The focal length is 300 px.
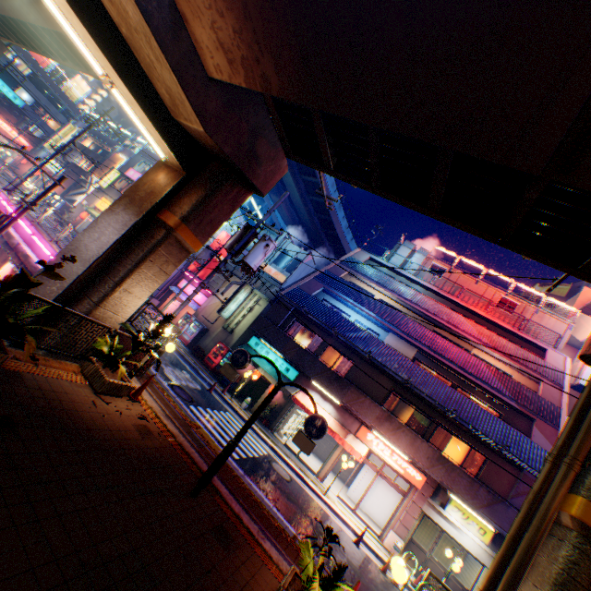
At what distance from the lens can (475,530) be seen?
46.9 ft

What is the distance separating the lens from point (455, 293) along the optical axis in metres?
25.6

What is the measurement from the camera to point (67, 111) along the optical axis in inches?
2162

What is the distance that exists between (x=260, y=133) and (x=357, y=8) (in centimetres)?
563

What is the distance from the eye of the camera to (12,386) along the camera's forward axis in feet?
18.4

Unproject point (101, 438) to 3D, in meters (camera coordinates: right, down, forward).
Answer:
(-4.05, 2.98, 6.16)

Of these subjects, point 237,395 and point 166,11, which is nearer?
point 166,11

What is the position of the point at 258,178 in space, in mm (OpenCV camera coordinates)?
(-1256, -3922, 9922)

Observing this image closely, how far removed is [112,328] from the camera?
8.52m

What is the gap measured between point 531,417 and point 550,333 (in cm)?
954

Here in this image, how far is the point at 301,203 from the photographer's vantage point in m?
43.0

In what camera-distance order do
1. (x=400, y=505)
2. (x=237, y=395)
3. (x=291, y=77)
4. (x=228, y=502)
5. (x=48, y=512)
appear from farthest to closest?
(x=237, y=395), (x=400, y=505), (x=228, y=502), (x=291, y=77), (x=48, y=512)

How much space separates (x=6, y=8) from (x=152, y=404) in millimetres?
18362

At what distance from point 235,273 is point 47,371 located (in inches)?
769

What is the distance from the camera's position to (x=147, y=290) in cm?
966

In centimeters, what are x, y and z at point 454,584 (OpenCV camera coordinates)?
(745, 1350, 1382)

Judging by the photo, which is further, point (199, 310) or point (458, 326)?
point (199, 310)

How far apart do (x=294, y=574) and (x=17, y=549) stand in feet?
16.4

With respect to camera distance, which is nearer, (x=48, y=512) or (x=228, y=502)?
(x=48, y=512)

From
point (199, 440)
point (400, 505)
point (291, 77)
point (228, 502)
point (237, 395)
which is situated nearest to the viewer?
point (291, 77)

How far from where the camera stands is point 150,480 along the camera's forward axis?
6.14 m

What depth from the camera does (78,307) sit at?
338 inches

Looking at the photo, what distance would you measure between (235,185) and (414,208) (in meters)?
5.80
